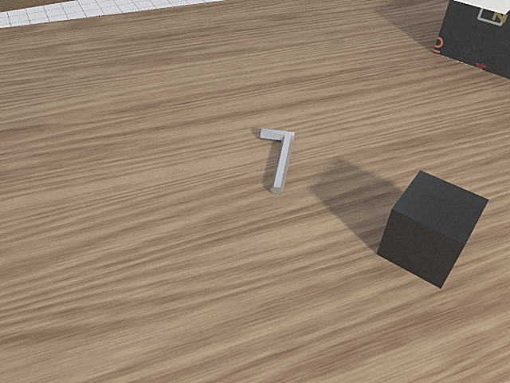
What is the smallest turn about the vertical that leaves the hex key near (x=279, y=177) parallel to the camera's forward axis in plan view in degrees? ~10 deg
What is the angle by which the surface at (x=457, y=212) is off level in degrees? ~0 deg
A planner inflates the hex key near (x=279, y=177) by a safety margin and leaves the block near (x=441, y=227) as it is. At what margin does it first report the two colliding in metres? ~0.06m
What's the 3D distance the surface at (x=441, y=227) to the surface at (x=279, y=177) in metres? ~0.09m
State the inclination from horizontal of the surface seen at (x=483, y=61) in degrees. ~90 deg
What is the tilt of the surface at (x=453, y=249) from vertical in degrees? ~0 deg
